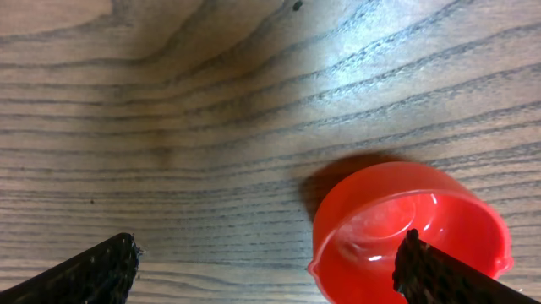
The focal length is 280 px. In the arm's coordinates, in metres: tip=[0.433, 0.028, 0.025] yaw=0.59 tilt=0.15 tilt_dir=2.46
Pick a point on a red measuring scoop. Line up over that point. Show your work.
Red measuring scoop: at (399, 197)
Spot straight below the gripper: (272, 204)
Error right in the picture ≈ 0.042 m
Error up in the picture ≈ 0.021 m
Picture right, in the arm's axes = (cos(yaw), sin(yaw)) = (cos(0.59), sin(0.59)) = (0.831, 0.556)
Picture up, in the arm's axes = (-sin(yaw), cos(yaw)) = (-0.556, 0.831)
Move = error right × picture right + error up × picture up = 0.042 × (0.831, 0.556) + 0.021 × (-0.556, 0.831) = (0.023, 0.041) m
New position = tip + move = (0.433, 0.028) + (0.023, 0.041) = (0.456, 0.069) m
Length of the move = √(0.023² + 0.041²) = 0.047 m
Lined up already (within 0.02 m)? 0.047 ≥ 0.02, so no
